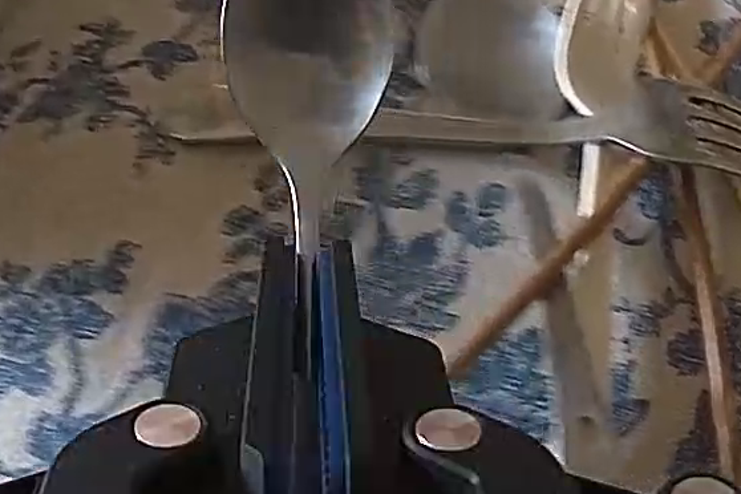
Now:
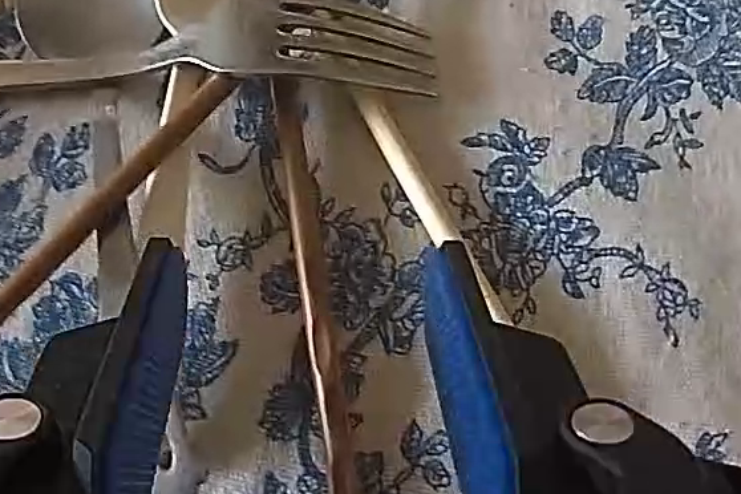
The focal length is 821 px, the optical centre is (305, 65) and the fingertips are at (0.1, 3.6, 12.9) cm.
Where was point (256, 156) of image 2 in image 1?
[658, 233]
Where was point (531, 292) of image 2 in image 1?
out of view
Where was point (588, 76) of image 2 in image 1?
out of view
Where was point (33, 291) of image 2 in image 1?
[488, 348]
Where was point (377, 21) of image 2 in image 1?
out of view
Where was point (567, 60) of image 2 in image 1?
out of view
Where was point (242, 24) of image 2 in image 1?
[653, 112]
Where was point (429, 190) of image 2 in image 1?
out of view
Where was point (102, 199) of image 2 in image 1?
[552, 266]
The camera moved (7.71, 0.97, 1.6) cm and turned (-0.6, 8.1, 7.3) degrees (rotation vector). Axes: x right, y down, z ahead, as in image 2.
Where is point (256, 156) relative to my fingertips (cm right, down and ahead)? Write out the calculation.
Same point in image 1: (658, 233)
Lens distortion: too large to triangulate
Estimated depth ≈ 18.6 cm
Right of the camera = (x − centre x) × depth / focal length = (256 − 305) × 18.6 / 821 = -1.1 cm
Down from the camera = (y − centre y) × depth / focal length = (156 − 65) × 18.6 / 821 = 2.1 cm
From the fingertips = (right, down, depth) − fingertips = (-1.1, 2.1, 18.6) − (0.1, 3.6, 12.9) = (-1.2, -1.5, 5.7) cm
Would the fingertips close on that exact spot? no
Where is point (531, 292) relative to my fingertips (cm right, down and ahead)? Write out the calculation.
Same point in image 1: out of view, so can't triangulate
Estimated depth ≈ 16.0 cm
Right of the camera ≈ 4.7 cm
Down from the camera ≈ 4.7 cm
From the fingertips = (right, down, depth) − fingertips = (4.7, 4.7, 16.0) − (0.1, 3.6, 12.9) = (4.6, 1.1, 3.1) cm
Would the fingertips close on that exact spot? no
